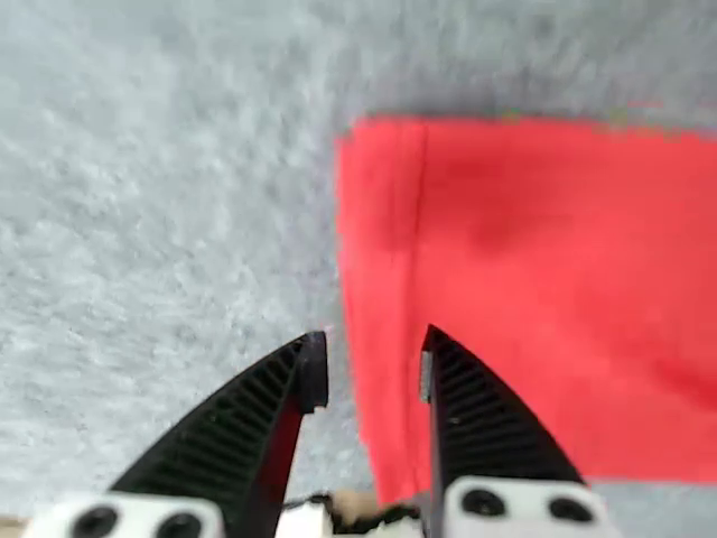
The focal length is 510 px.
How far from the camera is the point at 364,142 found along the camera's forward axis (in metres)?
0.138

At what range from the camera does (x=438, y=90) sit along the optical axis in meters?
0.132

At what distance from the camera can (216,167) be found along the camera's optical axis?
5.59 inches

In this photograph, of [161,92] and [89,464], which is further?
[89,464]

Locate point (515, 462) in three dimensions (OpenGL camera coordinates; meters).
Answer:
(0.028, -0.033, -0.084)

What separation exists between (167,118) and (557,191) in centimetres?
11.1

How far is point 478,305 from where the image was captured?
175 millimetres

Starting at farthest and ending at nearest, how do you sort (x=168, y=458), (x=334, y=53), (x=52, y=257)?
(x=52, y=257), (x=334, y=53), (x=168, y=458)

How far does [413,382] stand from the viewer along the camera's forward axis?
7.74 inches

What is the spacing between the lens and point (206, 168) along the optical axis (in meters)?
0.142

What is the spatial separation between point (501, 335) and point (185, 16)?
14.1 centimetres

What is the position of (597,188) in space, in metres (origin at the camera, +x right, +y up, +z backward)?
(0.074, 0.021, -0.150)

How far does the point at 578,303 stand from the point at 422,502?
0.149 m

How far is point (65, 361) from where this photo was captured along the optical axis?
0.610 ft

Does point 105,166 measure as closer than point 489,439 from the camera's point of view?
No

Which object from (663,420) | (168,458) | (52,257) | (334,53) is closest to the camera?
(168,458)

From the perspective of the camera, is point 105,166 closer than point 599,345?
Yes

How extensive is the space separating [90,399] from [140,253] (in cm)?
8.0

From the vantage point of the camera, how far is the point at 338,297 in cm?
17.1

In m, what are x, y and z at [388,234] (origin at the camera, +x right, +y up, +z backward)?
(0.013, 0.008, -0.155)

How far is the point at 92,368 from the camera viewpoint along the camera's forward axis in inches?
7.44

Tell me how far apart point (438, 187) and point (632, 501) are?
0.764 feet

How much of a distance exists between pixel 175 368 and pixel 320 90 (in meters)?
0.117
